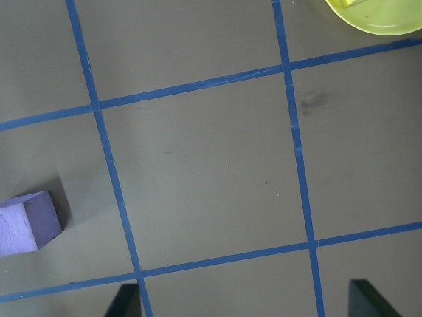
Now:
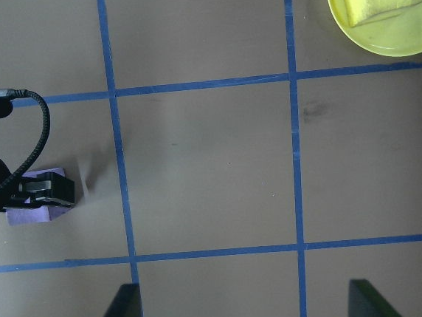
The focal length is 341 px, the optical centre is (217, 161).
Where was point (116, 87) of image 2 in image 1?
[99, 99]
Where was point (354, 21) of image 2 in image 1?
[347, 1]
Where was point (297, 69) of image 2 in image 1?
[291, 59]
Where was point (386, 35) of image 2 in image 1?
[383, 12]
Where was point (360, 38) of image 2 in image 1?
[355, 18]
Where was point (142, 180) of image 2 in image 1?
[138, 194]
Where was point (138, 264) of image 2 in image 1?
[145, 279]
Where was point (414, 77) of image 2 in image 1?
[417, 55]
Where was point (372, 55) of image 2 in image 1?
[370, 35]
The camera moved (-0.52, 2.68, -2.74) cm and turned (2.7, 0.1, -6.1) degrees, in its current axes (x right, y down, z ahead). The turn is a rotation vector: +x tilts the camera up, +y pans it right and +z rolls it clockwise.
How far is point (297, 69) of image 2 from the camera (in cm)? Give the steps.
Match in image 1: (291, 59)
Lens distortion: small
With the camera's turn undone = (291, 59) rotated by (-2.7, -0.1, 6.1) degrees = (299, 85)
Parallax in y = 85 - 69 = 16 px
Pixels from centre = 85 - 161 = -76 px
Depth = (focal length × move down - pixels from centre × move ahead) / parallax = (341 × 2.68 - (-76) × (-2.74)) / 16 = (913.88 - 208.24) / 16 = 705.64 / 16 = 44.1 cm
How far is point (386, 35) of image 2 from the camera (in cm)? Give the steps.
Match in image 1: (383, 12)
Lens distortion: small
With the camera's turn undone = (383, 12) rotated by (-2.7, -0.1, 6.1) degrees = (393, 49)
Parallax in y = 49 - 35 = 14 px
Pixels from centre = 49 - 161 = -112 px
Depth = (focal length × move down - pixels from centre × move ahead) / parallax = (341 × 2.68 - (-112) × (-2.74)) / 14 = (913.88 - 306.88) / 14 = 607 / 14 = 43.4 cm
